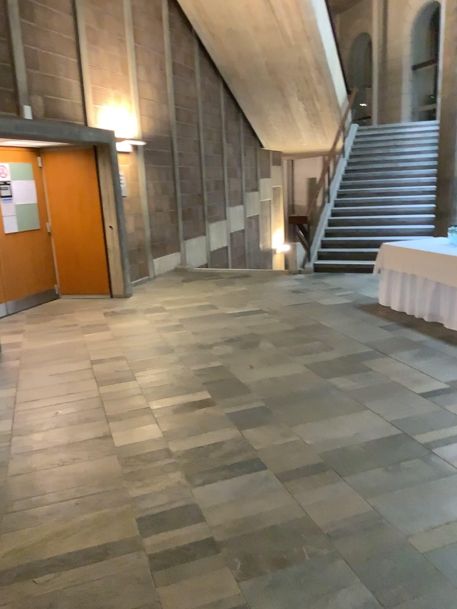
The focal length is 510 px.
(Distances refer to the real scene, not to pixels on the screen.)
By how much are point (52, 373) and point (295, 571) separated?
293 centimetres

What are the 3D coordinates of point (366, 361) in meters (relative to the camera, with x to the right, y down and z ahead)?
(1.16, 0.50, 4.30)

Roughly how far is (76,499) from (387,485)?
1.58m

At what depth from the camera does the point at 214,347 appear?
15.9 ft

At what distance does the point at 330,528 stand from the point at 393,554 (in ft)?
0.93

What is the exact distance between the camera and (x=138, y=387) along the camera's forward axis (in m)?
3.94

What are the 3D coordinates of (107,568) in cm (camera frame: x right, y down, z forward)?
(-51, 110, 210)

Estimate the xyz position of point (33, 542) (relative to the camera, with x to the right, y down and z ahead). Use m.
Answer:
(-0.88, 1.08, 2.28)

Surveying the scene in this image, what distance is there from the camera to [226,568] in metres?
2.07

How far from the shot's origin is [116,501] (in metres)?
2.54

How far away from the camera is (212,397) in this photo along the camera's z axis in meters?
3.72

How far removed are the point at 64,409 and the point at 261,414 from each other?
1.41 metres

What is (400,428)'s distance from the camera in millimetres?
3129

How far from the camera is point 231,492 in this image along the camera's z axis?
257 centimetres

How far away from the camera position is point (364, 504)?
243 cm

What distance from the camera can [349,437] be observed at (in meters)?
3.04

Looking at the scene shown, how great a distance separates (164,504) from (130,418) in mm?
1013
